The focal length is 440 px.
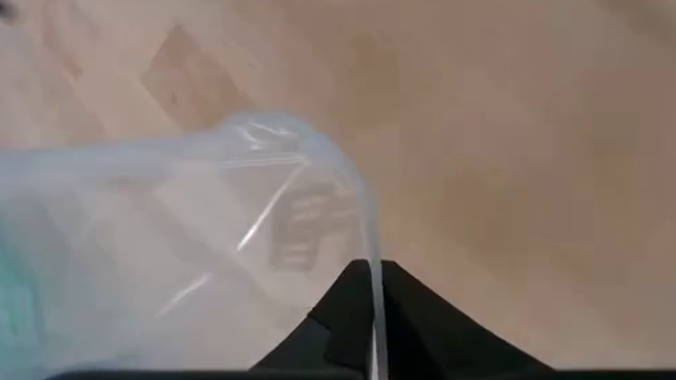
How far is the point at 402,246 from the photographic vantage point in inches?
8.51

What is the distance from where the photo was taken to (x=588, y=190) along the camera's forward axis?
7.07 inches

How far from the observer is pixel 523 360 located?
60 mm

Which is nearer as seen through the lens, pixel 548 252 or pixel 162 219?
pixel 548 252

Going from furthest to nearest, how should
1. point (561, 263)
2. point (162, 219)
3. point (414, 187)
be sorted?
point (162, 219), point (414, 187), point (561, 263)

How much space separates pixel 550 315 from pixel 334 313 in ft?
0.485

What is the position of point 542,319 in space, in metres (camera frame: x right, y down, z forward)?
(0.089, 0.056, 0.187)

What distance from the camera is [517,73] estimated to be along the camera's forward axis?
19.2cm

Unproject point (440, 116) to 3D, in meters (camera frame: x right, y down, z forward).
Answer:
(0.048, -0.034, 0.207)

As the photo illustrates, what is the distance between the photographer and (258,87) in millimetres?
253

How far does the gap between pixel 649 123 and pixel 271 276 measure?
0.191m

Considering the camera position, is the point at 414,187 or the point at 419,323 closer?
the point at 419,323

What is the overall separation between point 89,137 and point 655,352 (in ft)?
1.175

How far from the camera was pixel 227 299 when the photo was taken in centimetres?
25.7

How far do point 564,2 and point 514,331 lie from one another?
0.467 feet

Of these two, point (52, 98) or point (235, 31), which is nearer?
point (235, 31)

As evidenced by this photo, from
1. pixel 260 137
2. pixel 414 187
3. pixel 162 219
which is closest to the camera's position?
pixel 414 187

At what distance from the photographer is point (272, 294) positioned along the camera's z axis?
0.806 ft

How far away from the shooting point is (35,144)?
0.351 meters

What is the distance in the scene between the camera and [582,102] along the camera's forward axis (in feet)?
0.592

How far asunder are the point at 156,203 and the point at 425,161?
0.173 m

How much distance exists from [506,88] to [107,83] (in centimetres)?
26.6

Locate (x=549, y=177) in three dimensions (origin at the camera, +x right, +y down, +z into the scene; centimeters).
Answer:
(9.0, -0.5, 18.6)
